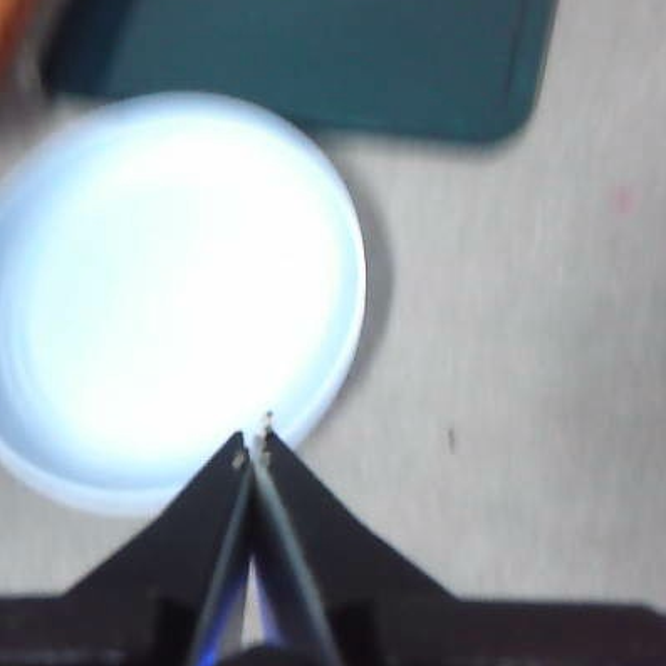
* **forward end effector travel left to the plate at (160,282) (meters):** 0.231
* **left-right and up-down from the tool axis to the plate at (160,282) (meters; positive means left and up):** 0.045, -0.050
